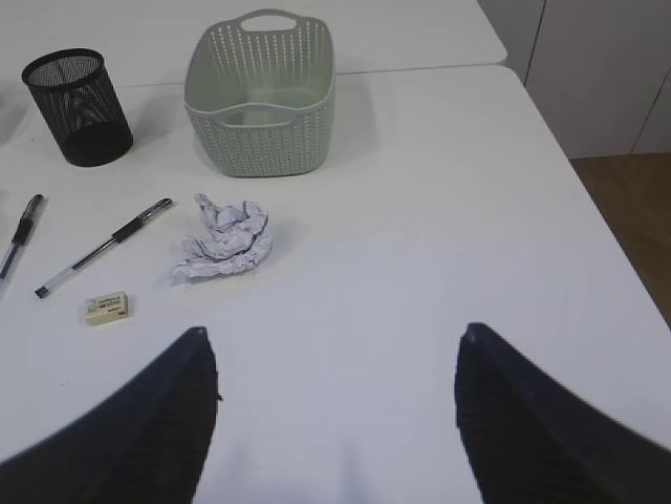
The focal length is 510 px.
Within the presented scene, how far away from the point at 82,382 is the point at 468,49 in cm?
63.0

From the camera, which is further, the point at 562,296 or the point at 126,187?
the point at 126,187

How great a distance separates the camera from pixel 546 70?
1.33 metres

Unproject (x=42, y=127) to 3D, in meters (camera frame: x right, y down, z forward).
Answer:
(-0.369, -0.131, 0.649)

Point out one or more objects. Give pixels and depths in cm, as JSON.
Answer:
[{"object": "paper", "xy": [222, 242], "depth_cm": 47.0}]

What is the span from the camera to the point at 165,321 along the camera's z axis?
17.27 inches

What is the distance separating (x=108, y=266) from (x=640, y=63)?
137.9 cm

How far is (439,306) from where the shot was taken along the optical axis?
1.434 feet

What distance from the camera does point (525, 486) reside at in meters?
0.08

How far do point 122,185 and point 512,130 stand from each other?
444mm

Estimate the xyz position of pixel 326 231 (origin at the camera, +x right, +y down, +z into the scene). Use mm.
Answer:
(-11, -1, 503)

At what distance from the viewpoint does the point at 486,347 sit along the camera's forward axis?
10.3 cm

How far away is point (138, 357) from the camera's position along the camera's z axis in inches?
16.39

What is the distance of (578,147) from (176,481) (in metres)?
1.63

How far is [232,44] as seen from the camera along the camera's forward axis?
0.64 m

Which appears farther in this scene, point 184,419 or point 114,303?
point 114,303

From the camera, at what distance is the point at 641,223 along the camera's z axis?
136.0cm

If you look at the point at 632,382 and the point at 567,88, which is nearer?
the point at 632,382
